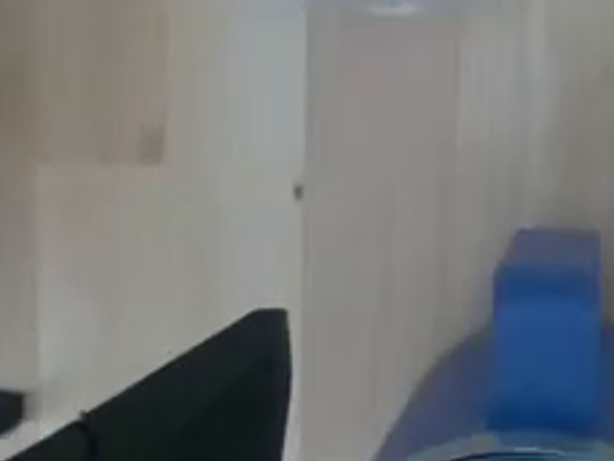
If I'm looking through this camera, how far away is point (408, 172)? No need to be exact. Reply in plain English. Measured from the camera, point (408, 172) is 26 cm away.
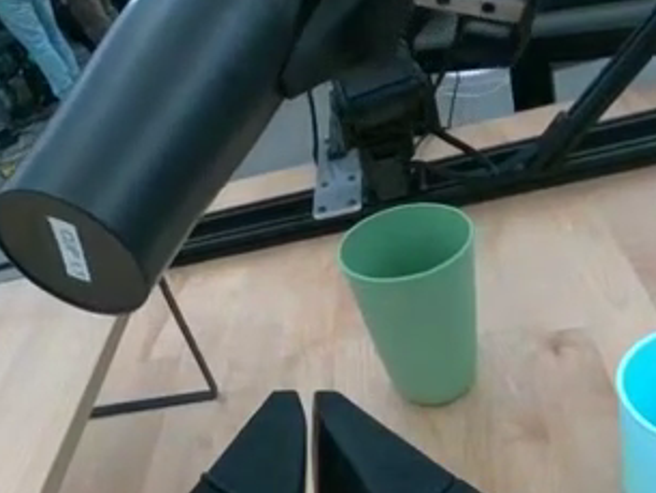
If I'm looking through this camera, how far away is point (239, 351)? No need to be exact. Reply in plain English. Measured from the camera, point (239, 351) is 60 cm away.
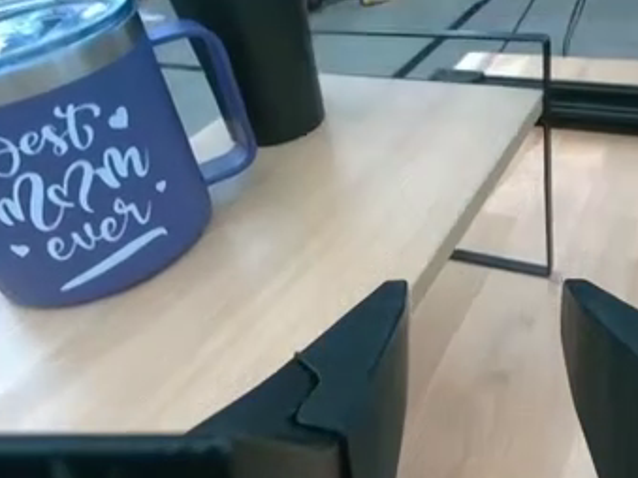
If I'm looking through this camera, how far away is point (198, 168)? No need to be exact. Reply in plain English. Measured from the camera, point (198, 168) is 31 cm away.
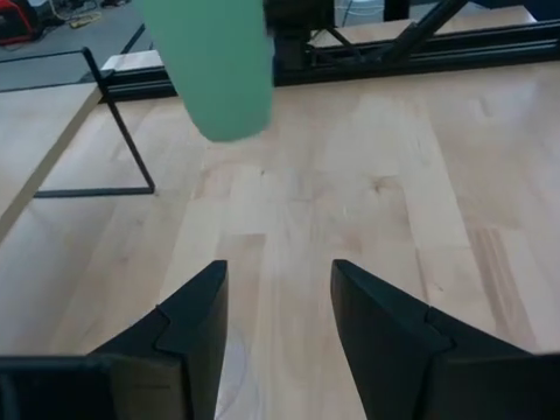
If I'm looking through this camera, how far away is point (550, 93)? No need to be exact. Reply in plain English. Measured from the camera, point (550, 93) is 48 cm away.
